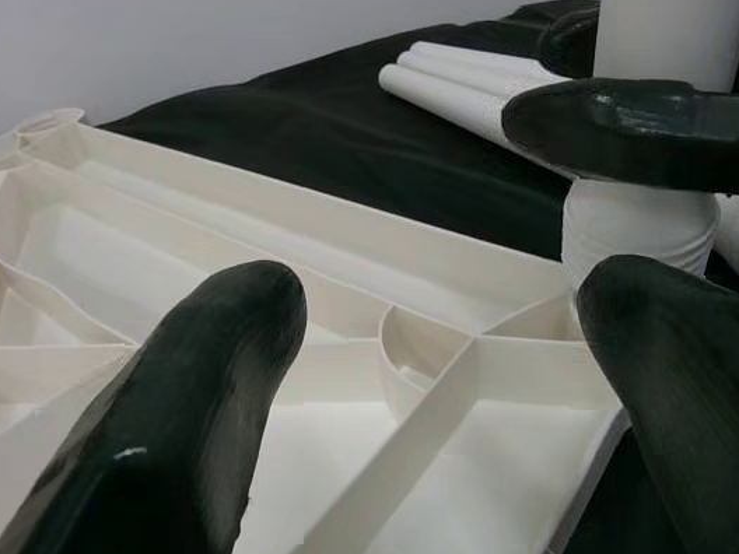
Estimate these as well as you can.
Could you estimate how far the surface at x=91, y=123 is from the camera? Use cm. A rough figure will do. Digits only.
50
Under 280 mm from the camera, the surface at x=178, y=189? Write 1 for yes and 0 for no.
0
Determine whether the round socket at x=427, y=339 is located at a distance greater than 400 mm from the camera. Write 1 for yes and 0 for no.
0
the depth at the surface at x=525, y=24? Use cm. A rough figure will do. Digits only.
65
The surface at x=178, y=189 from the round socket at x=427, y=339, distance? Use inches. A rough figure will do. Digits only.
10
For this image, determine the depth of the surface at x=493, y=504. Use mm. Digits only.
176
